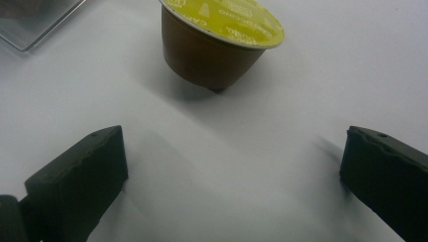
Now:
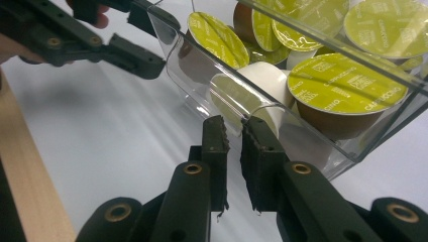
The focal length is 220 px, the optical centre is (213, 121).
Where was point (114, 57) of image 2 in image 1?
moved
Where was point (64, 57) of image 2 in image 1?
moved
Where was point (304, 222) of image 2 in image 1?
on the gripper
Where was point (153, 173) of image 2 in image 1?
out of view
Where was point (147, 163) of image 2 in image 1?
out of view
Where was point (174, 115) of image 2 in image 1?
out of view
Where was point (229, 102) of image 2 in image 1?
out of view
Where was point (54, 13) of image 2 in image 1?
moved
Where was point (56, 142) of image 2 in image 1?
out of view
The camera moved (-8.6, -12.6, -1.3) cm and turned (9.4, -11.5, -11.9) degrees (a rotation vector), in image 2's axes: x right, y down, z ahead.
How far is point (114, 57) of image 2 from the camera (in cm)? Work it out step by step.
Same point in image 1: it moved, so can't triangulate
Depth ≈ 15.2 cm
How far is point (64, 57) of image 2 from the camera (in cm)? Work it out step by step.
Same point in image 1: it moved, so can't triangulate
Depth ≈ 14.1 cm
